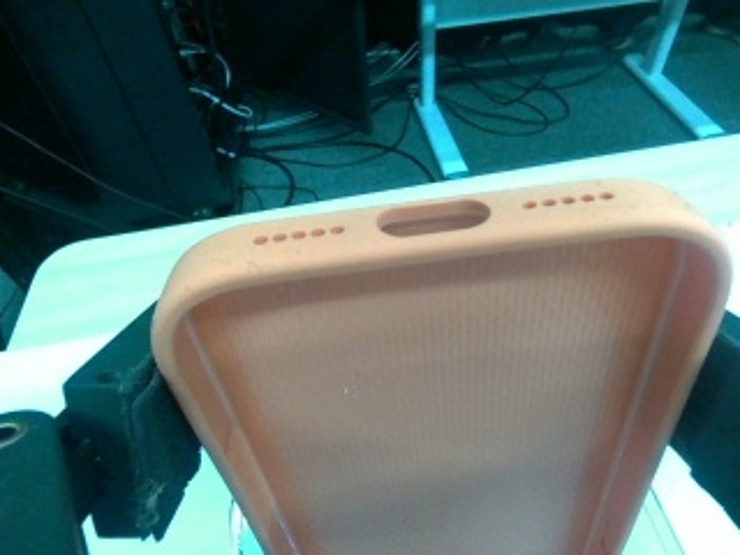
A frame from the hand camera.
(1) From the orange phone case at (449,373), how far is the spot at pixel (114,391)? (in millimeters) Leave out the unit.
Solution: 45
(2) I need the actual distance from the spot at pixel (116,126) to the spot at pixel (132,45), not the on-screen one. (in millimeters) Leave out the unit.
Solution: 181
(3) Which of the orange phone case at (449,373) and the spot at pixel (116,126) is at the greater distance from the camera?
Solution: spot at pixel (116,126)
